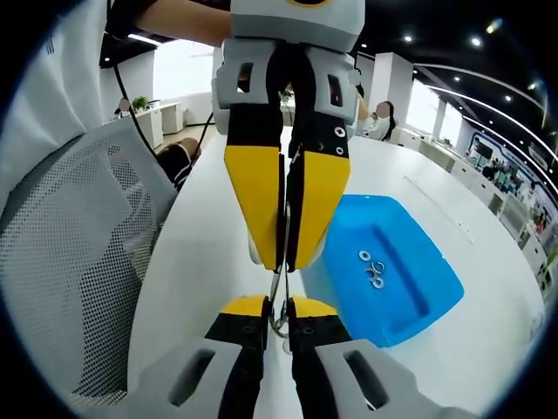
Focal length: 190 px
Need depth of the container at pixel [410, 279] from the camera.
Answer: Its depth is about 17 centimeters.
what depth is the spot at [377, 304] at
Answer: Estimated at 15 centimeters.
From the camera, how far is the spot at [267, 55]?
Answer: Roughly 7 centimeters.
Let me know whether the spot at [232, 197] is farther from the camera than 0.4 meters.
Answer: No.
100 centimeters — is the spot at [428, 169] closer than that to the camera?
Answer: Yes.
